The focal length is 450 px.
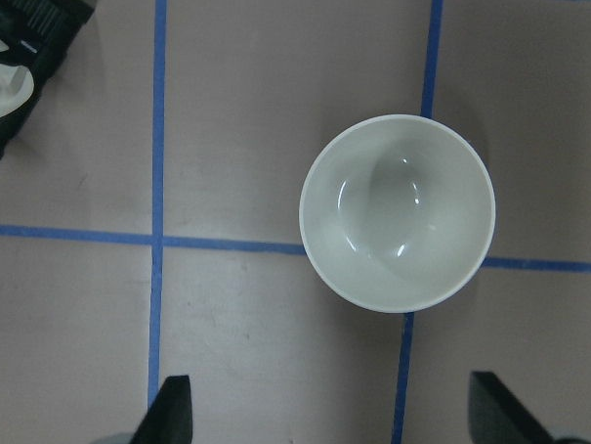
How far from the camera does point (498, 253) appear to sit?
1.260ft

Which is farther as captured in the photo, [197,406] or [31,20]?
[197,406]

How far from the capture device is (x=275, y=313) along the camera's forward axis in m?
0.390

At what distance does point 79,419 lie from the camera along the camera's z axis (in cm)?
40.2

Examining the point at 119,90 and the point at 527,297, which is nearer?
the point at 119,90

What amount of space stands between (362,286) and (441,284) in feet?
0.200

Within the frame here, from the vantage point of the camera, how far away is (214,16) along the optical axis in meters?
0.354

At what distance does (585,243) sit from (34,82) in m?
0.471

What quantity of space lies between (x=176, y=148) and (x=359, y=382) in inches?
10.08

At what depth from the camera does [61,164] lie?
0.369m

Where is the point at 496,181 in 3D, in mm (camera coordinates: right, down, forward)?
(166, -33, 374)

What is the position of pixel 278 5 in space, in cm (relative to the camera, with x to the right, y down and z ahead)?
(-1.3, -16.9, 35.3)

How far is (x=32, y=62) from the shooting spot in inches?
13.88

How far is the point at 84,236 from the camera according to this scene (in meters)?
0.378

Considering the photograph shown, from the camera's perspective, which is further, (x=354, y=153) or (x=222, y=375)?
(x=222, y=375)

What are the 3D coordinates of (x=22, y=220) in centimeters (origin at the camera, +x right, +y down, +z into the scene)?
(-22.7, -0.1, 37.5)

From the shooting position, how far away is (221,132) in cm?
36.6

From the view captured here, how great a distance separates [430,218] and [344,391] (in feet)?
0.556

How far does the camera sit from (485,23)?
35.7cm

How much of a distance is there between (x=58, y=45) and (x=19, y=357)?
26.6 centimetres

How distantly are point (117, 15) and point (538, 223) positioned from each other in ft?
1.248
